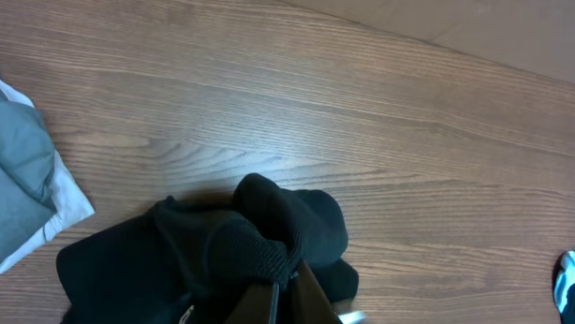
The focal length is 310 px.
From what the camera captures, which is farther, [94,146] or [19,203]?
[94,146]

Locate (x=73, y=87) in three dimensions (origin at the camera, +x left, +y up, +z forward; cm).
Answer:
(27.6, 9.6, 38.7)

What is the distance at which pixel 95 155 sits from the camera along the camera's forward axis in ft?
1.264

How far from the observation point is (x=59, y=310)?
13.94 inches

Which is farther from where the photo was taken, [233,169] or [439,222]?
[439,222]

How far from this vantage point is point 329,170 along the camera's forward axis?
0.486m

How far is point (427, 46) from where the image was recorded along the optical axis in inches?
22.97

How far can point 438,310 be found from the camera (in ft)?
1.708

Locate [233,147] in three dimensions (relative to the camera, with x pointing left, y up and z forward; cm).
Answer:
(7.8, 2.1, 44.3)

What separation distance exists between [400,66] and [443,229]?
0.306 metres

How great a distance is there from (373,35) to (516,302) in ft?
1.879

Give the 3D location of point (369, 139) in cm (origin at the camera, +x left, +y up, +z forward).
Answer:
(-13.9, 3.9, 51.7)

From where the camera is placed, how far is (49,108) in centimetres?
37.5

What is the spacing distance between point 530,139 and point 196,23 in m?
0.698

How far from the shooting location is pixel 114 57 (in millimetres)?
407

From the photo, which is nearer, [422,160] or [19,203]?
[19,203]

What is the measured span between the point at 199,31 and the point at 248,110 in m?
0.137

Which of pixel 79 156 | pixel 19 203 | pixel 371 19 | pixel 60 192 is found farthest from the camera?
pixel 371 19

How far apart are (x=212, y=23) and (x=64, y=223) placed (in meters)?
0.333

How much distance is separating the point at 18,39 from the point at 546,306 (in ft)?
3.219

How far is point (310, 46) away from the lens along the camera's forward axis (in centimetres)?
50.3

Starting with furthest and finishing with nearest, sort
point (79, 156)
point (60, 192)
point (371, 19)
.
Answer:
point (371, 19) → point (79, 156) → point (60, 192)

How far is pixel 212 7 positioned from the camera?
45.8 centimetres
